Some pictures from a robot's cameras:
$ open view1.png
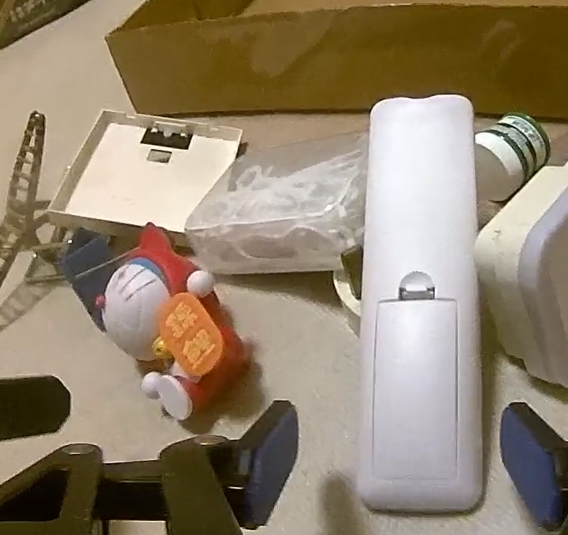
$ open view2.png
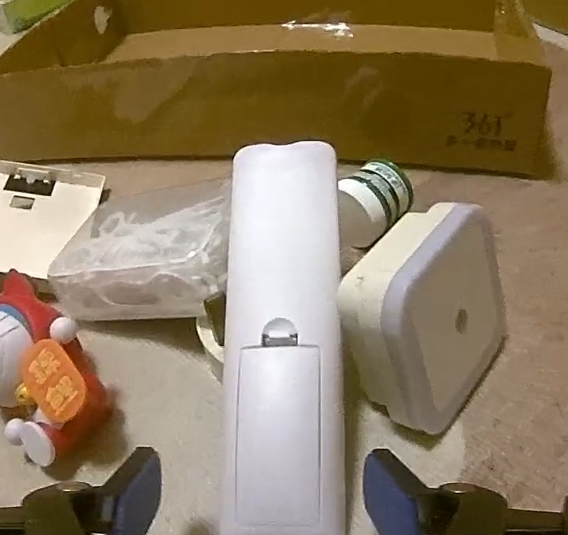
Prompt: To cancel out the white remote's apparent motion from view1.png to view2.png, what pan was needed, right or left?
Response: left

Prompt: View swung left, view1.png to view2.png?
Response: no

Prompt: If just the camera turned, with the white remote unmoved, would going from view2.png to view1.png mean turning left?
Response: yes

